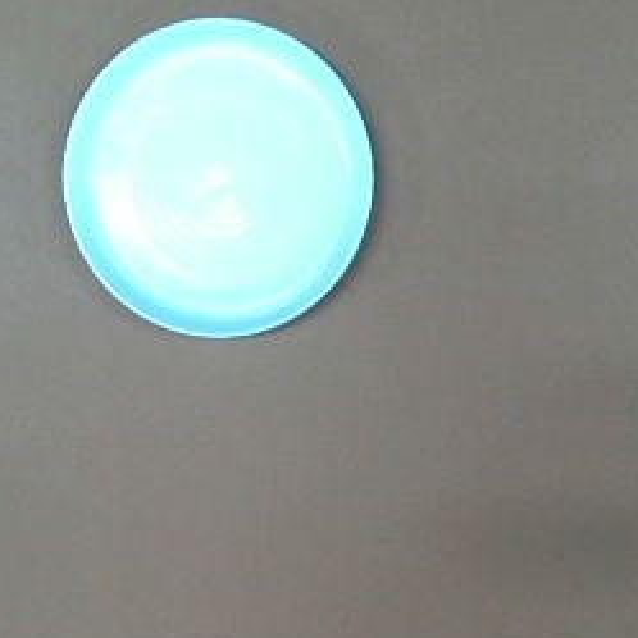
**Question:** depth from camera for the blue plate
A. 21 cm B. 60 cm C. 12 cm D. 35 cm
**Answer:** B

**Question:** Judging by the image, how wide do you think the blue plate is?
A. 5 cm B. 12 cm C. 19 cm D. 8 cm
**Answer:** C

